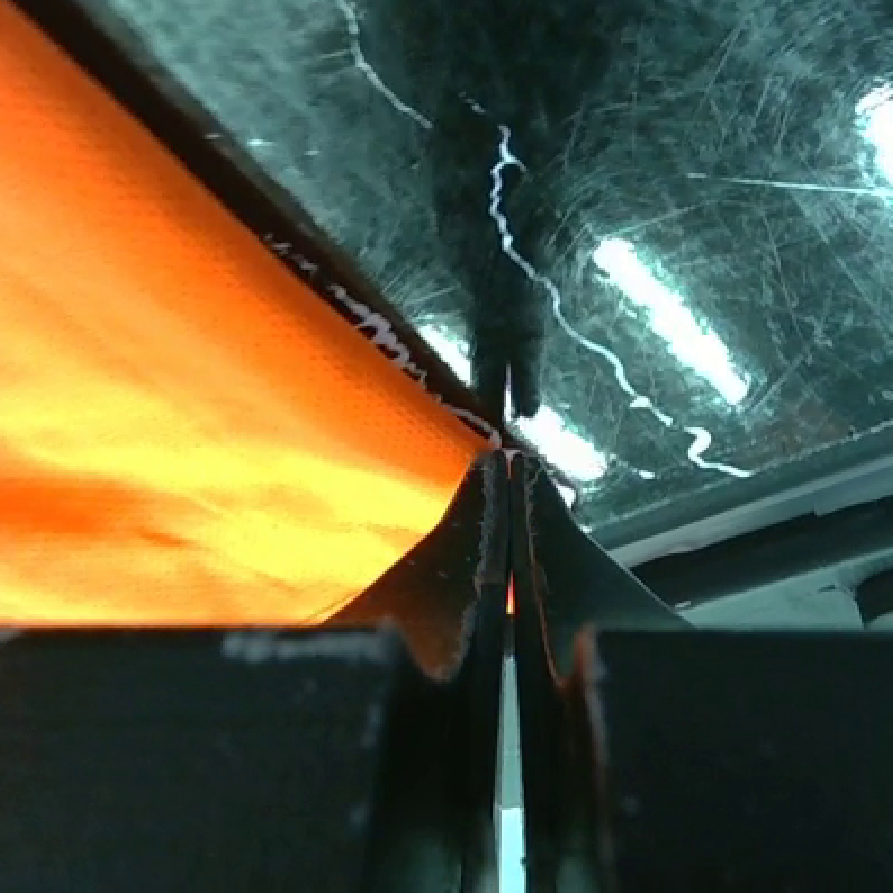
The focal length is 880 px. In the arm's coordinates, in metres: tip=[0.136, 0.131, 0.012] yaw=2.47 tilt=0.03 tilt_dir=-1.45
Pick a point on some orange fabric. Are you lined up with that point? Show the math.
Orange fabric: at (73, 408)
Spot straight below the gripper: (510, 445)
Gap right in the image: about -0.068 m
Gap up in the image: about 0.018 m
Image right, in the arm's axes = (cos(yaw), sin(yaw)) = (cos(2.47), sin(2.47)) = (-0.783, 0.622)
Image up, in the arm's axes = (-sin(yaw), cos(yaw)) = (-0.622, -0.783)
Move = gap right * image right + gap up * image up = -0.068 * (-0.783, 0.622) + 0.018 * (-0.622, -0.783) = (0.042, -0.056) m
Target = tip + move = (0.136, 0.131) + (0.042, -0.056) = (0.178, 0.075) m
Length of the move = sqrt(0.042^2 + (-0.056)^2) = 0.070 m
Lined up (within 0.02 m)? 0.070 >= 0.02, so no
